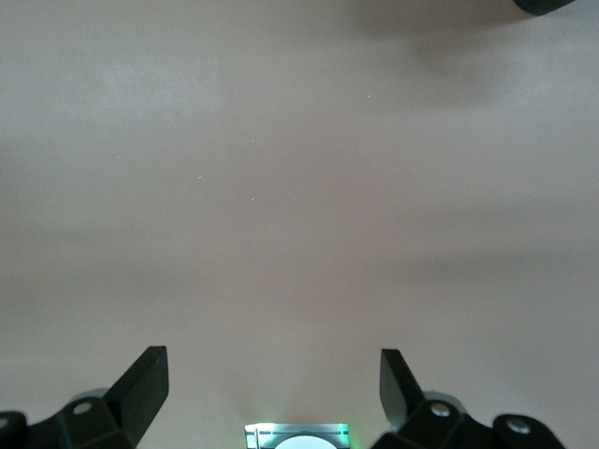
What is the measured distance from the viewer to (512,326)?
2.003 feet

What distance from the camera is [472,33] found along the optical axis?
19.69 inches

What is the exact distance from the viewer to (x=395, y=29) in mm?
503

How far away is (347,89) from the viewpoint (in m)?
0.525

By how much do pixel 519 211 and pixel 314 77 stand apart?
1.240 feet

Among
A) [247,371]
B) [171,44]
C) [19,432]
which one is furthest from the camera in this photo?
[247,371]

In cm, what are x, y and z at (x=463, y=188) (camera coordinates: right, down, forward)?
(24.9, -5.8, 55.5)

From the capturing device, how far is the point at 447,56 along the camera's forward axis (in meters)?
0.509

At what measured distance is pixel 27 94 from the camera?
0.546 m

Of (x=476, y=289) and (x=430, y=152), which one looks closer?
(x=430, y=152)

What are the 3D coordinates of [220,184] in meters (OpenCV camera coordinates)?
(-0.128, -0.065, 0.570)

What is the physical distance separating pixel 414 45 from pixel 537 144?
236mm

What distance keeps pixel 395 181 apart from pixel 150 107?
0.389m

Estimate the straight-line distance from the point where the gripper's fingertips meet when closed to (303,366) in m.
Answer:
0.520

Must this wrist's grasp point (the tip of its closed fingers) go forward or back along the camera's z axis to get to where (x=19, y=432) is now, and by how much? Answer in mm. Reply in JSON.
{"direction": "back", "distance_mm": 65}

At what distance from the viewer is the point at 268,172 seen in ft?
1.841

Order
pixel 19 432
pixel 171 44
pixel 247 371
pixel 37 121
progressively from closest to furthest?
pixel 19 432 → pixel 171 44 → pixel 37 121 → pixel 247 371

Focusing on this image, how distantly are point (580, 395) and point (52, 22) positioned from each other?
3.442ft

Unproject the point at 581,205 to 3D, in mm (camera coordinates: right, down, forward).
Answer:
(432, -32, 554)

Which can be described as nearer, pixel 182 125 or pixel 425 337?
pixel 182 125

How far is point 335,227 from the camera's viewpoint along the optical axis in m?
0.579

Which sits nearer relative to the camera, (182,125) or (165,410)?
(182,125)

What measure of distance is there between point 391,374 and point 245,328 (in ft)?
1.756

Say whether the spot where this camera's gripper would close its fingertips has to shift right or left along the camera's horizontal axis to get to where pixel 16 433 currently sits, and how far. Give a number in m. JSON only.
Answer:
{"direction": "left", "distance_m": 0.066}

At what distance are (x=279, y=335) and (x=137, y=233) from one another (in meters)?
0.296

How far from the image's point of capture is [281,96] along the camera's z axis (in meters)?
0.532

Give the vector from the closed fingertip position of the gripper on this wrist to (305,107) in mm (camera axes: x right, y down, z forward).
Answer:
(16, -235, 371)
